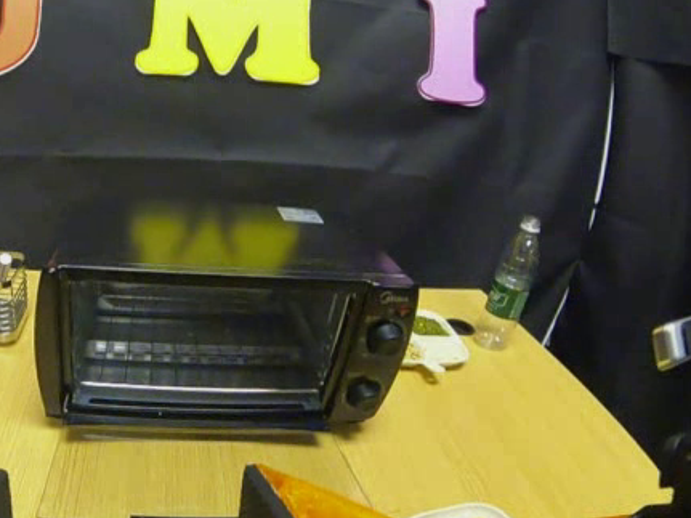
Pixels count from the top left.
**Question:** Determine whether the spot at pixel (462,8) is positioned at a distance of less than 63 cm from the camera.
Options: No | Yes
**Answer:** No

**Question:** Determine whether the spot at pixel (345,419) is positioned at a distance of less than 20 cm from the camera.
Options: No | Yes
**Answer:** No

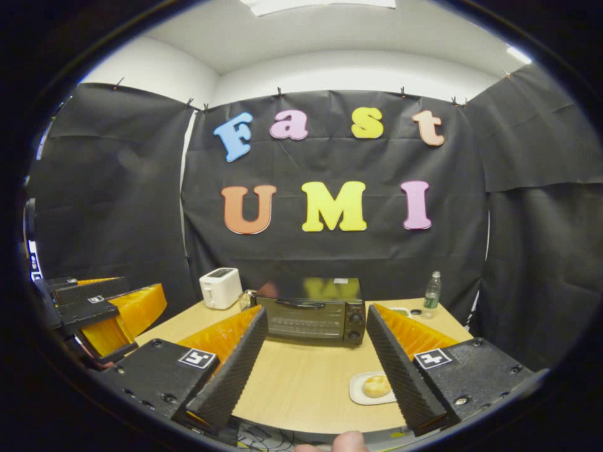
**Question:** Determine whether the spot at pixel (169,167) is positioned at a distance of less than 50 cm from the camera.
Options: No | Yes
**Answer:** No

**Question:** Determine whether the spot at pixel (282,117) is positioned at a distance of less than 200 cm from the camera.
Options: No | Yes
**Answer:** Yes

